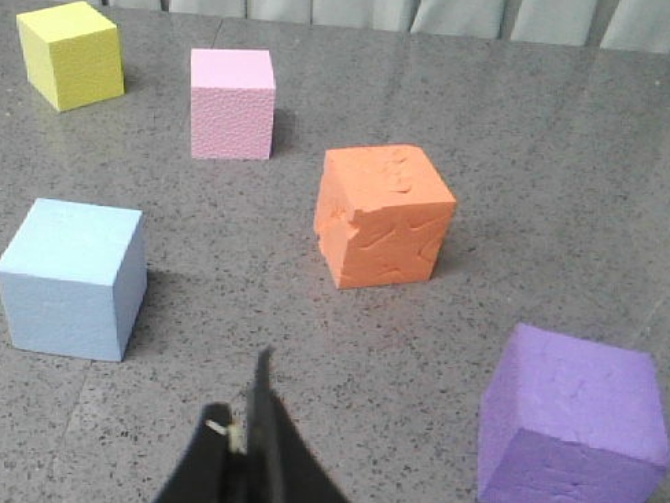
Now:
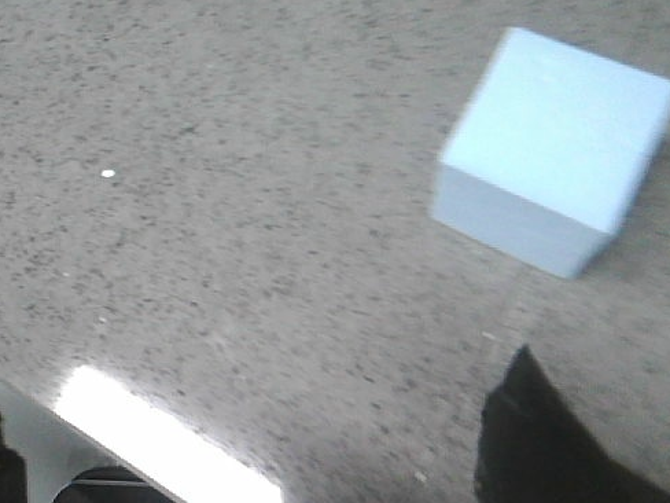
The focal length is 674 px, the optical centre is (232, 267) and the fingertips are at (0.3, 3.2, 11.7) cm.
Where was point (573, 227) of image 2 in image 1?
[94, 294]
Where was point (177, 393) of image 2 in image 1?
out of view
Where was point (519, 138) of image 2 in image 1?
[48, 249]
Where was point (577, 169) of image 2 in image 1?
[88, 258]
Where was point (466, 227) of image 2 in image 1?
[39, 342]
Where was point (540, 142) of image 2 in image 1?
[62, 249]
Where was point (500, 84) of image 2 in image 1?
[33, 226]
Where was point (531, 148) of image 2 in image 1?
[56, 253]
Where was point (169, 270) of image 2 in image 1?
out of view
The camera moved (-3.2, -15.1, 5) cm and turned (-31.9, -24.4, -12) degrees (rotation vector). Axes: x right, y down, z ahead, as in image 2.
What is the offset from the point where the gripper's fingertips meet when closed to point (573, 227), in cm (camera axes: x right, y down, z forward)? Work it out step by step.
In image 1: (94, 294)
Lens distortion: small
With the camera's turn undone = (94, 294) rotated by (31.9, 24.4, 12) degrees = (436, -123)
Shift in y = -123 - 227 = -350 px
Pixels from centre = -123 - 267 = -390 px
Depth = (focal length × move down - pixels from centre × move ahead) / shift = (674 × (-15.1) - (-390) × 5) / (-350) = (-10177.4 - (-1950)) / (-350) = -8227.4 / (-350) = 23.5 cm
Right of the camera = (x - centre x) × depth / focal length = (573 - 232) × 23.5 / 674 = 11.9 cm
Down from the camera = (y - centre y) × depth / focal length = (227 - 267) × 23.5 / 674 = -1.4 cm
From the fingertips = (right, down, depth) - fingertips = (11.9, -1.4, 23.5) - (0.3, 3.2, 11.7) = (11.6, -4.6, 11.8) cm
Would the fingertips close on that exact spot? no
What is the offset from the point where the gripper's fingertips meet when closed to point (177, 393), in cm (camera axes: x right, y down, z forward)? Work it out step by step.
In image 1: out of view, so can't triangulate
Depth ≈ 29.7 cm
Right of the camera = (x - centre x) × depth / focal length = (177 - 232) × 29.7 / 674 = -2.4 cm
Down from the camera = (y - centre y) × depth / focal length = (393 - 267) × 29.7 / 674 = 5.6 cm
From the fingertips = (right, down, depth) - fingertips = (-2.4, 5.6, 29.7) - (0.3, 3.2, 11.7) = (-2.7, 2.4, 18.0) cm
Would the fingertips close on that exact spot? no
